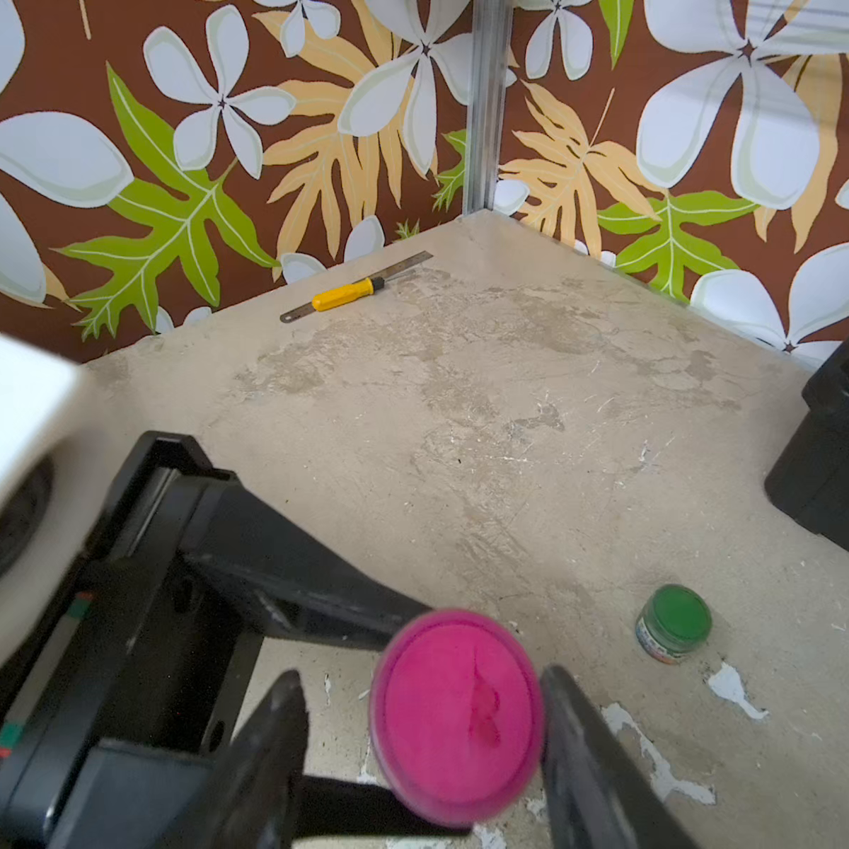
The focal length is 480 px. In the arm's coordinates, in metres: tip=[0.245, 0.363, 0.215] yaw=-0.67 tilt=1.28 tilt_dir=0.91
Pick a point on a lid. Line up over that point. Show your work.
Lid: at (458, 716)
Where the gripper would land: (421, 695)
Error right in the picture: about 0.007 m
Error up in the picture: about -0.005 m
Picture right, in the arm's axes = (cos(yaw), sin(yaw)) = (cos(-0.67), sin(-0.67)) = (0.784, -0.621)
Picture up, in the arm's axes = (-sin(yaw), cos(yaw)) = (0.621, 0.784)
Move = error right * picture right + error up * picture up = 0.007 * (0.784, -0.621) + (-0.005) * (0.621, 0.784) = (0.002, -0.008) m
Goal = tip + move = (0.245, 0.363) + (0.002, -0.008) = (0.247, 0.355) m
Length of the move = sqrt(0.002^2 + (-0.008)^2) = 0.008 m
Lined up already (within 0.02 m)? 0.008 < 0.02, so yes
